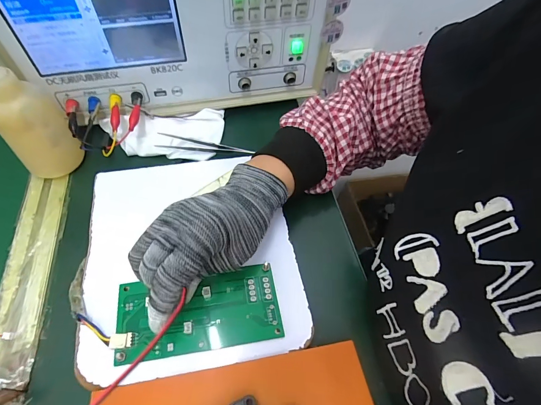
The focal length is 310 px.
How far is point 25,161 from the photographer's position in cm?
31.8

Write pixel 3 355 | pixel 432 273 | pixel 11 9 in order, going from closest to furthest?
1. pixel 432 273
2. pixel 3 355
3. pixel 11 9

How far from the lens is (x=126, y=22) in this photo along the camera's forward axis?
300 millimetres

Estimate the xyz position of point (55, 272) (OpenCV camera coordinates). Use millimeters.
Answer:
(-210, 68, 286)

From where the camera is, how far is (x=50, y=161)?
0.326m

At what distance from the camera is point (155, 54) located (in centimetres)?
33.2

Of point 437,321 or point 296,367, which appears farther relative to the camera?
point 296,367

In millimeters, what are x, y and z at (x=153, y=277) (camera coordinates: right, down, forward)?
(-83, 53, 210)

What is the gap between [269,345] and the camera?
25.1 cm

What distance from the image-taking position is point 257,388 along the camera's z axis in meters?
0.230

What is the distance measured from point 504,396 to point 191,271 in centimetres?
18.9

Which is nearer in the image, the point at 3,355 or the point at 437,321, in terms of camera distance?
the point at 437,321

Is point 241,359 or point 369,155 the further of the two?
point 369,155

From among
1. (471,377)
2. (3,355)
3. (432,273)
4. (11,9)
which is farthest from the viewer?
(11,9)

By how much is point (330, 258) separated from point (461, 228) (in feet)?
0.602

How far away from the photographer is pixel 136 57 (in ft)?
1.080

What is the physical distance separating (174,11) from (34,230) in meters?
0.267

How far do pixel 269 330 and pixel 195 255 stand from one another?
0.098 metres

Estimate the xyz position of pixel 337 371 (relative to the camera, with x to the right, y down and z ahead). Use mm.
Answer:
(50, 130, 240)

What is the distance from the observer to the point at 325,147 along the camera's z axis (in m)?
0.303

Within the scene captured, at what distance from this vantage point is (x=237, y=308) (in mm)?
260

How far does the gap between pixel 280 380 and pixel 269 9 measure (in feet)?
1.148

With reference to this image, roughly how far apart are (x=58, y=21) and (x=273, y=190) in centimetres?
26.4
